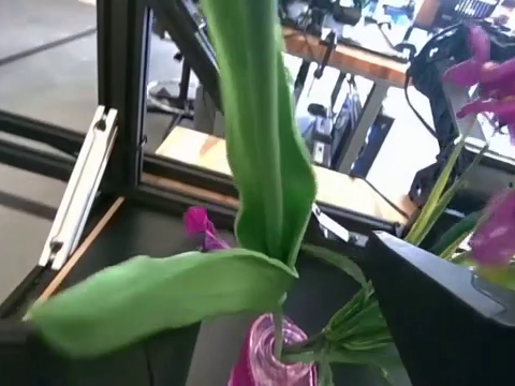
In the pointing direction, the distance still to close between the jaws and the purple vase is 0.063 meters.
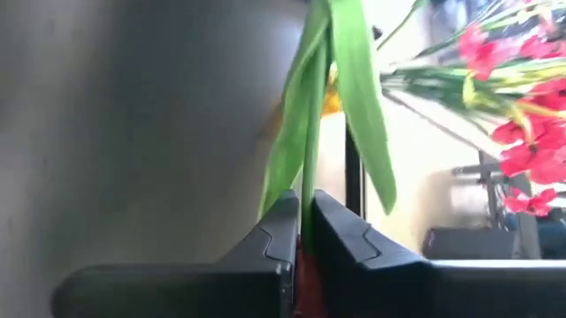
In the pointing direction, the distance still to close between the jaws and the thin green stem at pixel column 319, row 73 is 0.017 meters.
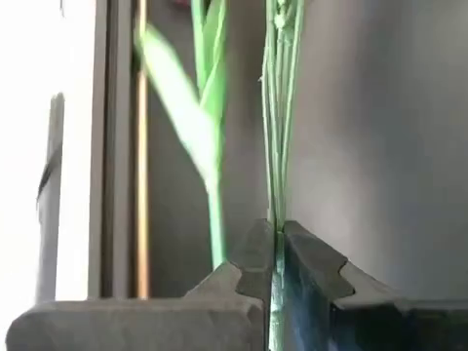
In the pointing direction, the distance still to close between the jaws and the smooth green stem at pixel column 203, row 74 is 0.086 meters.
